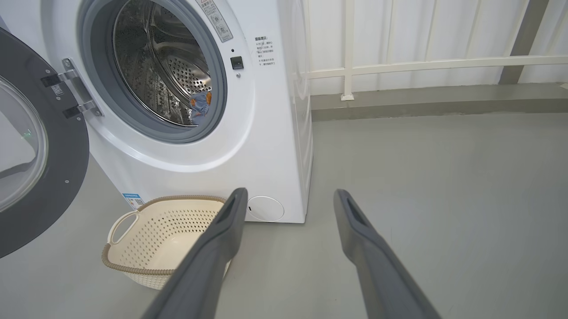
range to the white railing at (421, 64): 42 in
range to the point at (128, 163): 23 in
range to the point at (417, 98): 44 in
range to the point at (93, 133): 21 in
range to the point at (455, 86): 45 in
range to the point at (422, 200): 25 in
